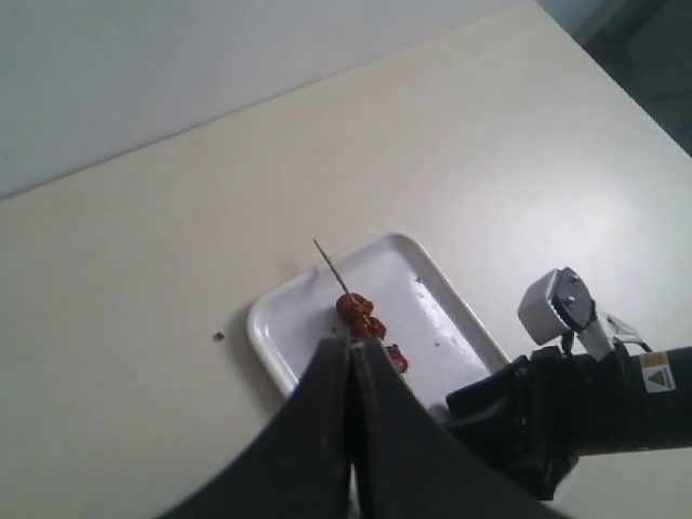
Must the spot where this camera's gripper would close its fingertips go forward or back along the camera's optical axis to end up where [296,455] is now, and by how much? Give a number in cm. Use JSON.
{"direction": "back", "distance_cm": 4.7}

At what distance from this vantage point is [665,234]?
0.68m

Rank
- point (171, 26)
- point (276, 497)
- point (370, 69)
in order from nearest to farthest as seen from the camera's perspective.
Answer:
point (276, 497), point (171, 26), point (370, 69)

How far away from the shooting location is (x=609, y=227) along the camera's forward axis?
25.50 inches

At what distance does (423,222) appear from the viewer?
541mm

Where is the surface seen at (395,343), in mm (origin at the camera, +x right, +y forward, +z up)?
(44, 457, -93)

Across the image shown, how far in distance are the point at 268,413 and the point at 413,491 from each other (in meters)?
0.35

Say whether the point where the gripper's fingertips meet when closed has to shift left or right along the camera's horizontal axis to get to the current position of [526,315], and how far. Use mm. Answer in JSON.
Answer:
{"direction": "right", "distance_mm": 119}

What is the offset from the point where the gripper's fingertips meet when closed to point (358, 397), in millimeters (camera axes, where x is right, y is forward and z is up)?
(1, -27, 4)

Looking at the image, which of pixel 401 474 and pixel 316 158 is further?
pixel 316 158

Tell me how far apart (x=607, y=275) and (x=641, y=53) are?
1.86 m

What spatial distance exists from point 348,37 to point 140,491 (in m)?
0.45

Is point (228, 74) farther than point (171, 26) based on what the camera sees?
Yes

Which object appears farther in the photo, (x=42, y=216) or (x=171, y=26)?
(x=42, y=216)

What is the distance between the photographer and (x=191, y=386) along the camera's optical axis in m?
0.38

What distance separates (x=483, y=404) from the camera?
0.37 m

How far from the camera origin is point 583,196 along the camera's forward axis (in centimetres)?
65.9

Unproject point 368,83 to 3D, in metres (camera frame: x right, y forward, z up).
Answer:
(0.028, 0.616, 0.175)

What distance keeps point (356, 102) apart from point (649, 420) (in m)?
0.42

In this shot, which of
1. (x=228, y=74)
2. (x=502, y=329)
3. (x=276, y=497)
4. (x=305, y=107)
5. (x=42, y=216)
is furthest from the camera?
(x=305, y=107)

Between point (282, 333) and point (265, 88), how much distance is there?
0.24 meters

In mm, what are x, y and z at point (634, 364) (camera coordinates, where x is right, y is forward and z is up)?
(171, 317, -76)

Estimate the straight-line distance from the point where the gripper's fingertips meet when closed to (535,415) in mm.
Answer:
255

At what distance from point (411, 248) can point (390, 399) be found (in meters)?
0.43

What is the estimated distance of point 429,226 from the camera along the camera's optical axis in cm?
54.2

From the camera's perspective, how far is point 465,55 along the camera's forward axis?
71.6 cm

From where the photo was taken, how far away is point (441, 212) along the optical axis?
557 mm
